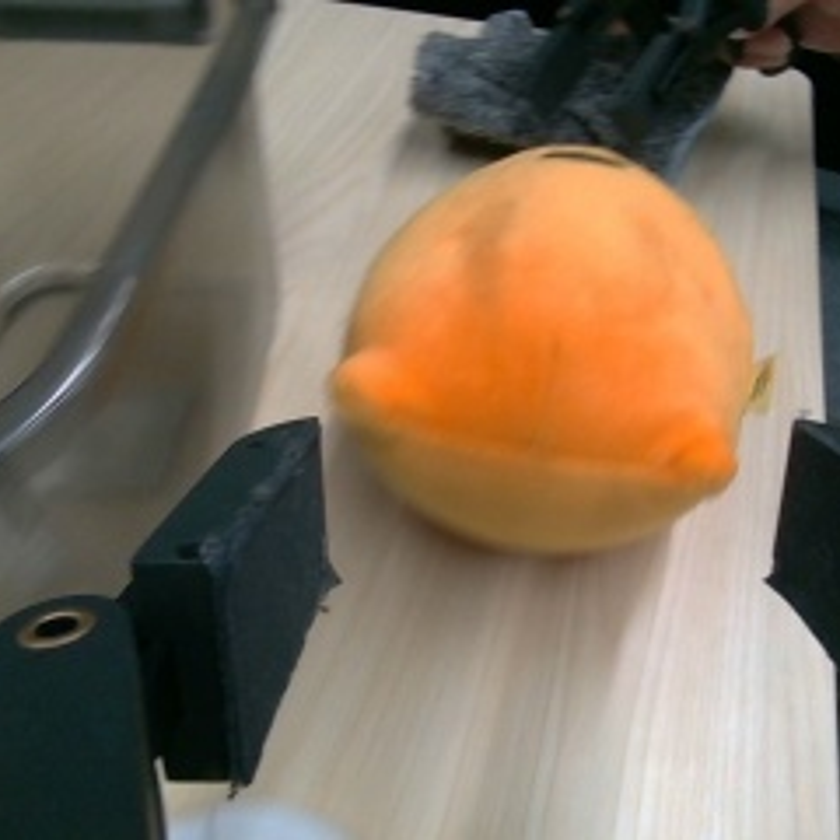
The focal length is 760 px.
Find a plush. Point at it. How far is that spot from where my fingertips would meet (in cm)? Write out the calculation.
Where the fingertips would meet: pixel (551, 470), depth: about 11.4 cm
Plush: pixel (544, 372), depth: about 18.8 cm
Forward = object depth - fingertip depth = 18.8 - 11.4 = 7.4 cm
Right of the fingertips: about 0.5 cm
Down from the fingertips: about -1.9 cm
Distance = sqrt(forward^2 + right^2 + down^2) = sqrt(7.4^2 + 0.5^2 + (-1.9)^2) = 7.7 cm
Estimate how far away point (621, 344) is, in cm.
19.1
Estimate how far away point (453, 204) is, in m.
0.231
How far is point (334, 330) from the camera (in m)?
0.329
